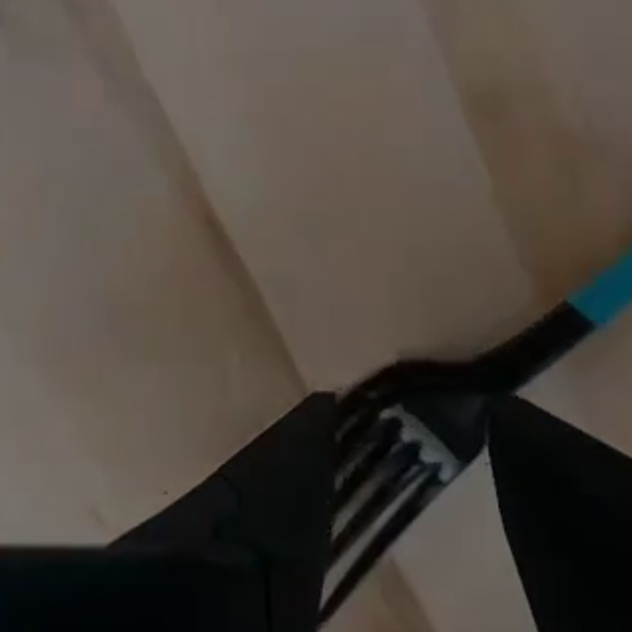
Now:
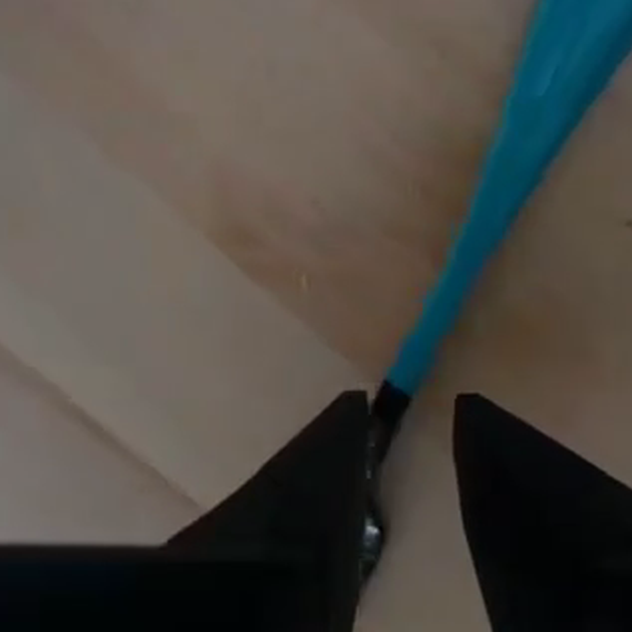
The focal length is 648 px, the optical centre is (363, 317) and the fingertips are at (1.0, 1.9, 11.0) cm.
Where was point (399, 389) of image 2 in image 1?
[582, 314]
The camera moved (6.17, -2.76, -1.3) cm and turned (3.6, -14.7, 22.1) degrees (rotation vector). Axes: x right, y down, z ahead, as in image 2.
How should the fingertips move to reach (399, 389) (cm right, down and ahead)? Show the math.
Match in image 1: (582, 314)
Lens distortion: small
With the camera's turn undone = (582, 314) rotated by (-3.6, 14.7, -22.1) degrees = (772, 229)
Parallax in x = 772 - 399 = 373 px
Pixels from centre = 772 - 363 = 409 px
Depth = (focal length · move right - pixels from centre · move ahead) / parallax = (648 · 6.17 - 409 · (-1.3)) / 373 = (3998.16 - (-531.7)) / 373 = 4529.86 / 373 = 12.1 cm
Right of the camera = (x - centre x) · depth / focal length = (399 - 363) · 12.1 / 648 = 0.7 cm
Down from the camera = (y - centre y) · depth / focal length = (389 - 317) · 12.1 / 648 = 1.3 cm
From the fingertips = (right, down, depth) - fingertips = (0.7, 1.3, 12.1) - (1.0, 1.9, 11.0) = (-0.3, -0.6, 1.1) cm
Between the fingers? maybe
